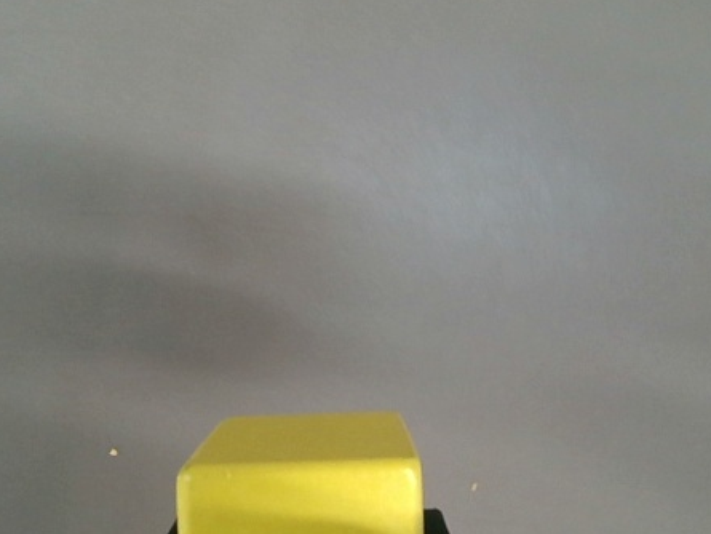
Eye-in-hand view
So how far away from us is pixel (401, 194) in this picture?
around 39.0 cm
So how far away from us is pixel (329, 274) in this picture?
around 39.5 cm
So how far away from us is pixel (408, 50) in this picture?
around 37.9 cm
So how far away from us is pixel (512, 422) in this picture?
around 41.1 cm
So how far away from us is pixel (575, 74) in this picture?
around 38.4 cm
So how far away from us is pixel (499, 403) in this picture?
around 41.0 cm
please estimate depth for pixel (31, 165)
around 38.1 cm
